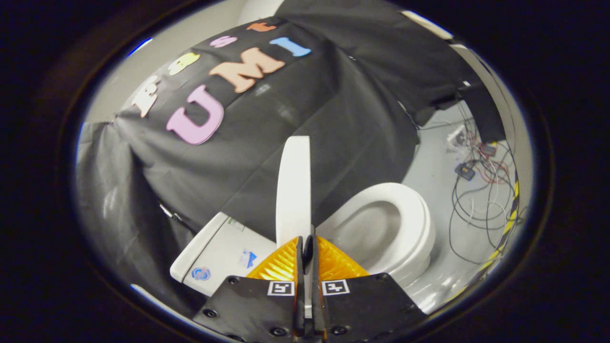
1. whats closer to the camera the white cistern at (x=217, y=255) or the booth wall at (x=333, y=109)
The white cistern.
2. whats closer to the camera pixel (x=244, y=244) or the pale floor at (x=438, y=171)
Pixel (x=244, y=244).
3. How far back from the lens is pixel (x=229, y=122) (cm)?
61.4 centimeters.
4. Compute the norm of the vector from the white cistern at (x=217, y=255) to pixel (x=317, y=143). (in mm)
647 millimeters.
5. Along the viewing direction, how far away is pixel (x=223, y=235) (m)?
0.379 meters.
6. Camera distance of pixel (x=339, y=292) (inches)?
2.3 inches.
